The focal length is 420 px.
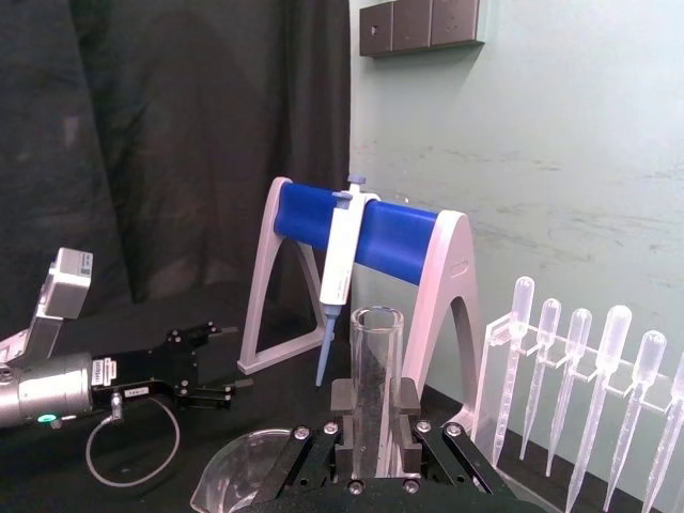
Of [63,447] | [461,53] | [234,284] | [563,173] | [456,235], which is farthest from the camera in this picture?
[234,284]

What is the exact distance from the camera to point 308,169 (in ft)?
3.070

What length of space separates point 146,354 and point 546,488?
43.0 cm

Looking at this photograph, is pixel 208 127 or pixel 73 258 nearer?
pixel 73 258

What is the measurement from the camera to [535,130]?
68.5 cm

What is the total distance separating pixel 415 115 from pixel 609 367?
0.657 meters

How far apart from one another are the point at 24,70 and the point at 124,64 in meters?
0.145

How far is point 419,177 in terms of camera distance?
87.8cm

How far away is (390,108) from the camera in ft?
2.915

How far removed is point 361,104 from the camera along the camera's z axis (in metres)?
0.942

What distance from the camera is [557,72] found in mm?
643

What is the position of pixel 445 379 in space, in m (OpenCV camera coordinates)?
(0.240, 0.283, 0.970)

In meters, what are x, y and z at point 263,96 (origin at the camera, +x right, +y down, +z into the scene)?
(-0.159, -0.328, 0.856)

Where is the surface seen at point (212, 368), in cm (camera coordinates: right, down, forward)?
(-19.4, 16.7, 63.0)

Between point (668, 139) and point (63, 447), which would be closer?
point (63, 447)

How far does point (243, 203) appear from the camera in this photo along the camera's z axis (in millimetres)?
908

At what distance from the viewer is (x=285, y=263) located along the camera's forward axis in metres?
1.009

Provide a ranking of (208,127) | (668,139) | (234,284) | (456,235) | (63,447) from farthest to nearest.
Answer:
(234,284) → (208,127) → (668,139) → (63,447) → (456,235)

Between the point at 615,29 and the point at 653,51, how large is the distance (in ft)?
0.199

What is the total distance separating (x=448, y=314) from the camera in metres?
0.920

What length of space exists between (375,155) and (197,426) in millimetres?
671

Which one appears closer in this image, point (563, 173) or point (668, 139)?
point (668, 139)

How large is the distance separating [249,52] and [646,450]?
0.983 m
